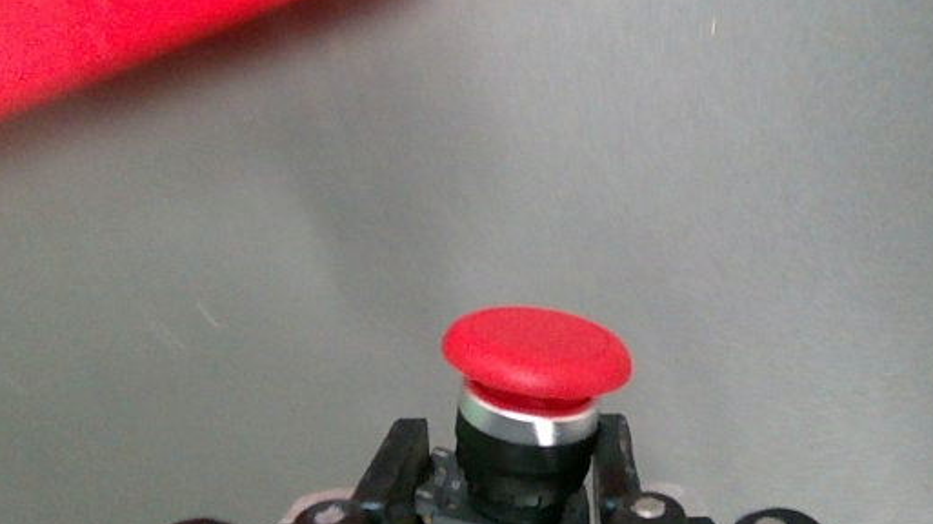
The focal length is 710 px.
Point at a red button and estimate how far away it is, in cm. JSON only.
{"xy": [535, 350], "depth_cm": 13.8}
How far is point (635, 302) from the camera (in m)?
0.267
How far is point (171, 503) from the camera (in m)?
0.281
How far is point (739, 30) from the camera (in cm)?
25.8
